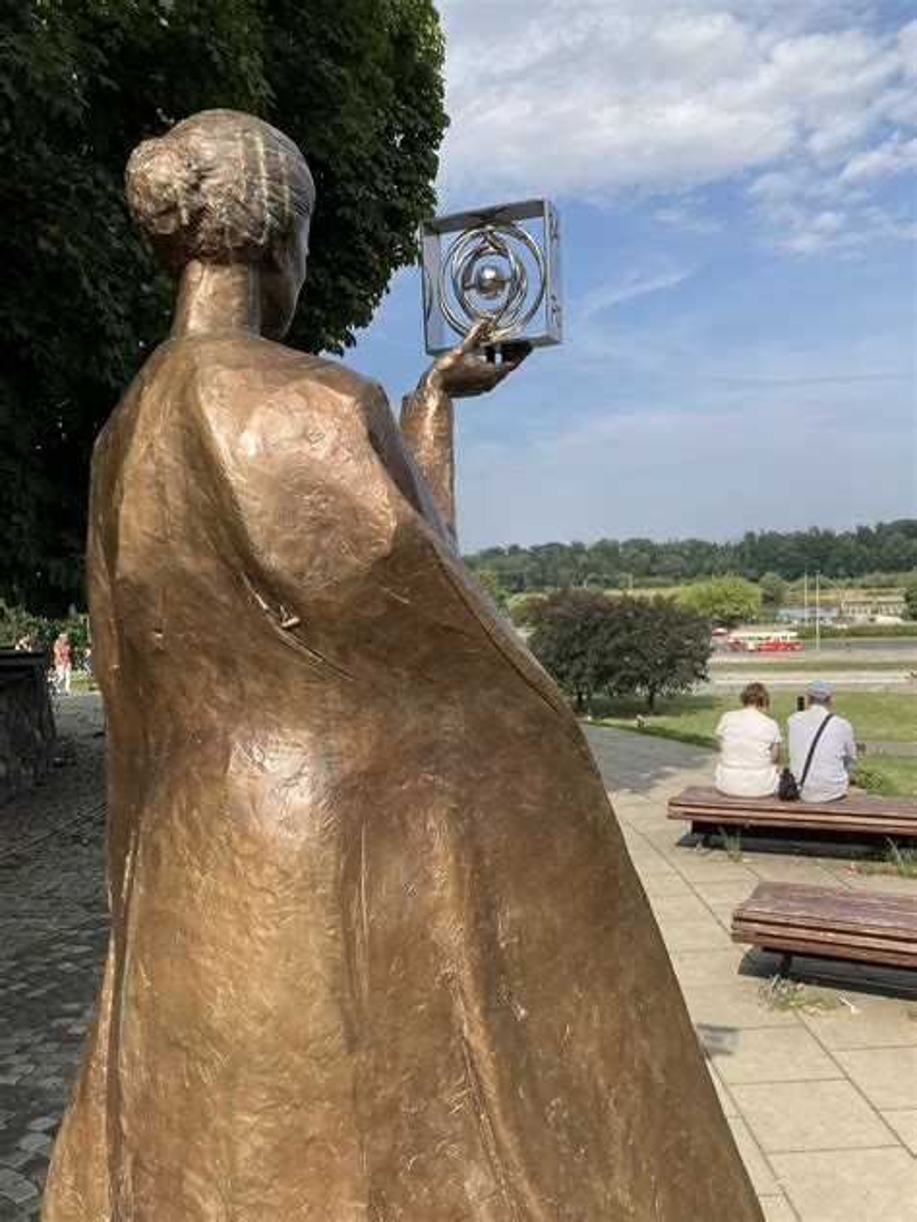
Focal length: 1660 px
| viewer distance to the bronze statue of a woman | 7.9 feet |
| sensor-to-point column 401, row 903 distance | 7.9 feet |
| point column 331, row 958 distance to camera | 7.8 feet |
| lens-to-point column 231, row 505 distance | 7.9 feet |
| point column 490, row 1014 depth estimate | 7.9 feet |
